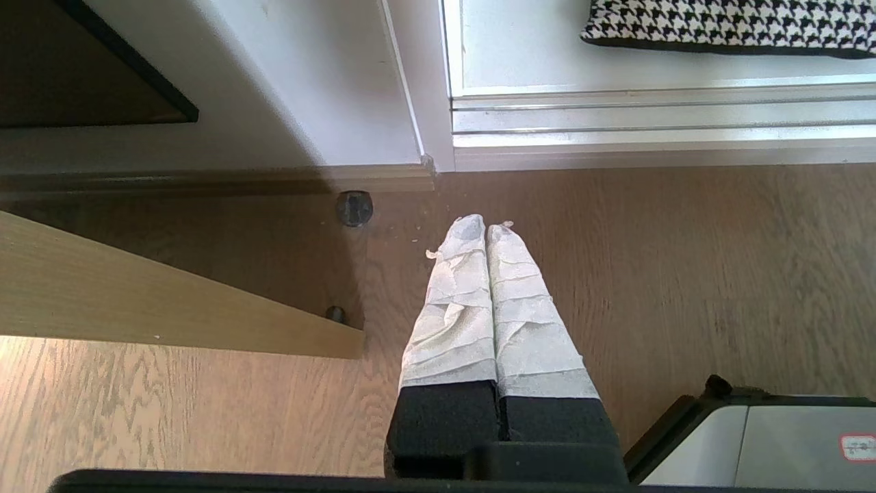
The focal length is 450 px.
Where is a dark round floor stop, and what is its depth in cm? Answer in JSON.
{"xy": [354, 208], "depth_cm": 74.9}
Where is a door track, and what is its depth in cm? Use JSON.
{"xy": [656, 114], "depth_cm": 68.5}
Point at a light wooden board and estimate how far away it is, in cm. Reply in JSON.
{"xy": [157, 294], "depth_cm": 23.7}
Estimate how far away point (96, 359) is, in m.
0.719
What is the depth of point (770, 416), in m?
0.405
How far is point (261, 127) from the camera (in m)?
0.580
